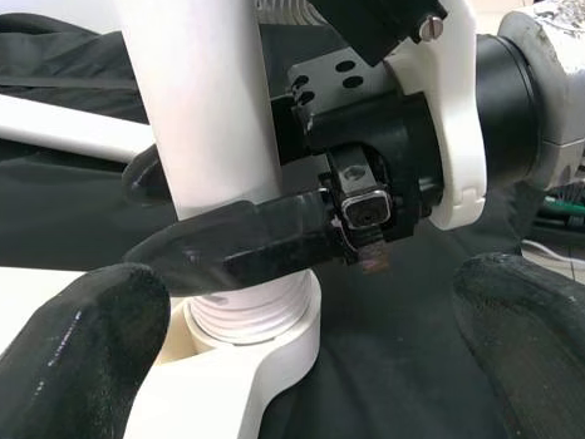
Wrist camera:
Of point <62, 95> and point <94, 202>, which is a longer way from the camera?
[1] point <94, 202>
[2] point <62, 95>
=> [2] point <62, 95>
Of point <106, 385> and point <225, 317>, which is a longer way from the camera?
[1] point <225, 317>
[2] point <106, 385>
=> [1] point <225, 317>
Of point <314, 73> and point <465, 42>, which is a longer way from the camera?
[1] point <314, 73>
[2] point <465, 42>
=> [1] point <314, 73>
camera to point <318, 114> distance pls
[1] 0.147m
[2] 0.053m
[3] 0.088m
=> [1] 0.147m
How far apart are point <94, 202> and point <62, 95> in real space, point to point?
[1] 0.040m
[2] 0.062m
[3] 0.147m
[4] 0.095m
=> [3] 0.147m
